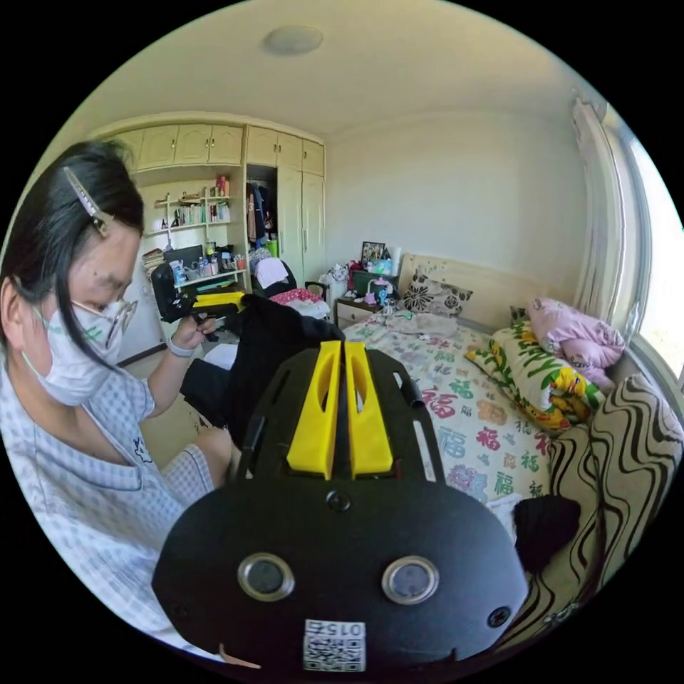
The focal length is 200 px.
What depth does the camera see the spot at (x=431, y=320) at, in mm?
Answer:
Approximately 1520mm
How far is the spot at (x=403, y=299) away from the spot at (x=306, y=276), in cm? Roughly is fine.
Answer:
Approximately 146cm
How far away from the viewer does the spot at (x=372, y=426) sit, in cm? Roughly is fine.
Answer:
Approximately 7cm
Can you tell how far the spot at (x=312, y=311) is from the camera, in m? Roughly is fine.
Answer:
Approximately 1.68m
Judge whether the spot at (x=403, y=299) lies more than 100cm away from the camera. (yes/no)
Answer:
Yes
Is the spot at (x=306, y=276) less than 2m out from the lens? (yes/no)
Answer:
No
